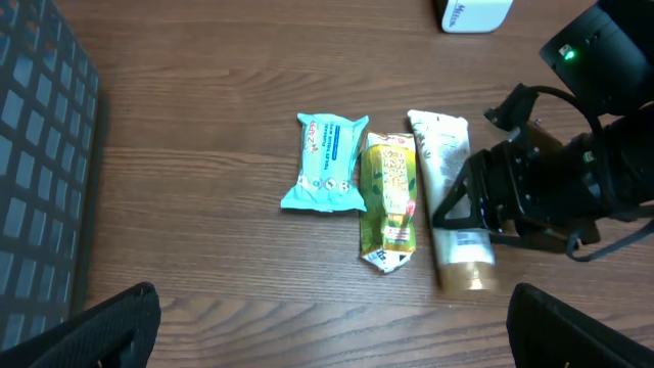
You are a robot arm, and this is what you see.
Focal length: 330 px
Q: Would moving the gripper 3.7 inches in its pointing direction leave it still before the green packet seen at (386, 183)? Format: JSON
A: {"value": true}
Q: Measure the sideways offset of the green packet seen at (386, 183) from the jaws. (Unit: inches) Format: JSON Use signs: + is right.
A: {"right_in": 2.2}
